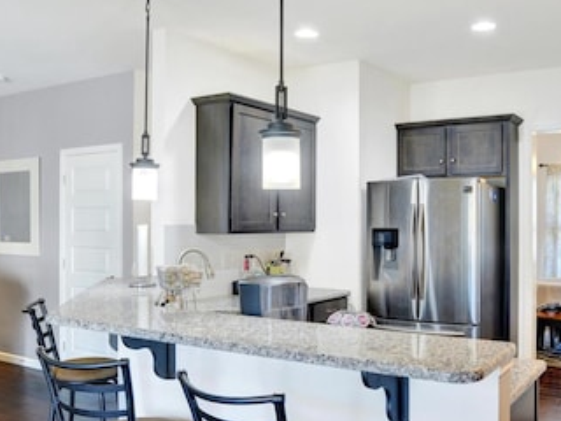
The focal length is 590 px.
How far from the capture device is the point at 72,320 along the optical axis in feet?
7.58

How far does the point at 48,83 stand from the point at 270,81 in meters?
2.33

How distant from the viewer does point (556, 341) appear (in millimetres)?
6648

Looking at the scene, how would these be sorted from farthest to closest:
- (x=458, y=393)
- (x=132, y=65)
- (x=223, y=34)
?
(x=132, y=65) → (x=223, y=34) → (x=458, y=393)

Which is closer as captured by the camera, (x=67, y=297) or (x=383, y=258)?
(x=383, y=258)

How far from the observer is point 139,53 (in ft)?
16.1

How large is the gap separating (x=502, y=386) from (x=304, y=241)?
3.61m

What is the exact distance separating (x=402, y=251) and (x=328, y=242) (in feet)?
2.19

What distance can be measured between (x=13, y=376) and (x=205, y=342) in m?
4.67

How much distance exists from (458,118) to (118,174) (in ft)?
10.2

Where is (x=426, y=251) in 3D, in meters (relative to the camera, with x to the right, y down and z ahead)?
(1.18, 0.33, 4.62)

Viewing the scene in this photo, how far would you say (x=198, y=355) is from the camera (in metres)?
2.33

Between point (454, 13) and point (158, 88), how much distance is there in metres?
2.09

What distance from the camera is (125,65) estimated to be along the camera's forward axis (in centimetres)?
533

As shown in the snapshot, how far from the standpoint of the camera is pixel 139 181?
366 cm

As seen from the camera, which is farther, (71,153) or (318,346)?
(71,153)

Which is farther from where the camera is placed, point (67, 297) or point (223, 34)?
point (67, 297)

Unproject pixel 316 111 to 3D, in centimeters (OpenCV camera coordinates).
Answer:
(33, -86, 512)

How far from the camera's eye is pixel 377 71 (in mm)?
5155

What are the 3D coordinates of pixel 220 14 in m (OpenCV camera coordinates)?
(-0.38, -1.27, 3.95)

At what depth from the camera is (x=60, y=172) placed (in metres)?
6.01

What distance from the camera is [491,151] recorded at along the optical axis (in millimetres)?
5029

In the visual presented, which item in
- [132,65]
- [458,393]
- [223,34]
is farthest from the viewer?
[132,65]
